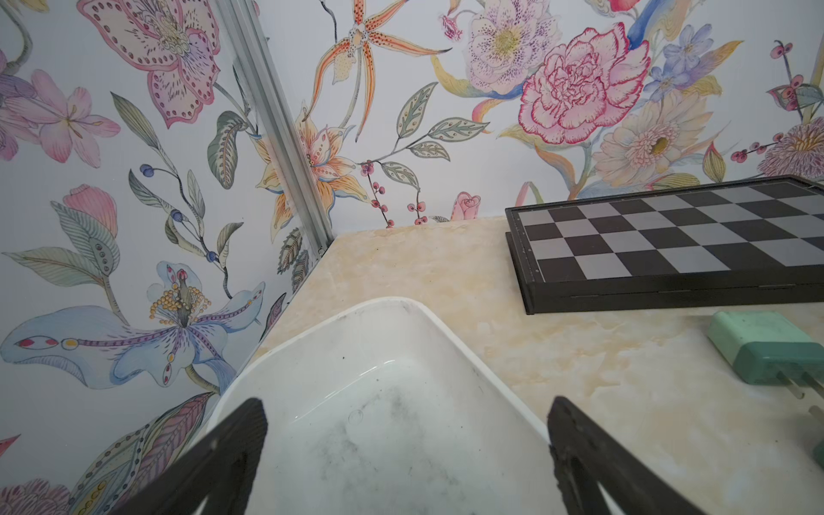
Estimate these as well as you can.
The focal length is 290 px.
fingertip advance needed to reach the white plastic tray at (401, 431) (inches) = 2.9
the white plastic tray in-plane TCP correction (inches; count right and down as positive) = -0.2, +4.8
